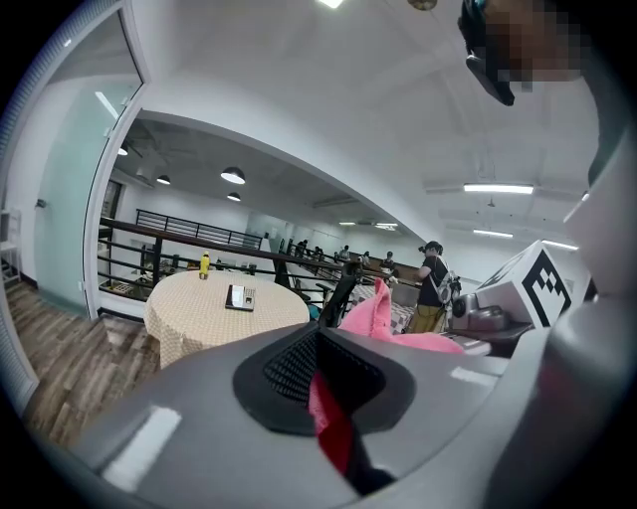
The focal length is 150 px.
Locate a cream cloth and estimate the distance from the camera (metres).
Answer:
[199,318], 0.550 metres

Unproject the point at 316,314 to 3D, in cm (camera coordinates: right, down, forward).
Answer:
(-2.4, 70.0, 151.9)

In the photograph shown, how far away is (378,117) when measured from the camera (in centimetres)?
192.4

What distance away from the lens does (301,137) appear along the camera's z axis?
157.4 cm

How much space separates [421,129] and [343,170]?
1.661 metres

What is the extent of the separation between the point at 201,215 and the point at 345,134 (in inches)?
237.16

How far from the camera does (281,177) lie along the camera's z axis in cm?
525.0

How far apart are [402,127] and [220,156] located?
505.2 centimetres

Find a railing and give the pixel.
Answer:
(179, 237)

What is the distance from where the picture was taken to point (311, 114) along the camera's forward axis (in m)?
1.596

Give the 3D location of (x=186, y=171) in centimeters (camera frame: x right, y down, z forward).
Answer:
(-488.6, -289.7, 410.5)

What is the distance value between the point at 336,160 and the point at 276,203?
17.037 feet

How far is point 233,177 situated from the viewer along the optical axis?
8.374 feet

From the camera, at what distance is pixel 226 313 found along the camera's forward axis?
66.2 cm

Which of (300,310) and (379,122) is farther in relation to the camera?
(379,122)

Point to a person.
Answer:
[431, 290]

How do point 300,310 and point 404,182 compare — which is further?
point 404,182

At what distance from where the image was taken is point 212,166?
4.379 metres

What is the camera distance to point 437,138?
1846 millimetres

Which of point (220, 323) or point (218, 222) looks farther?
point (218, 222)
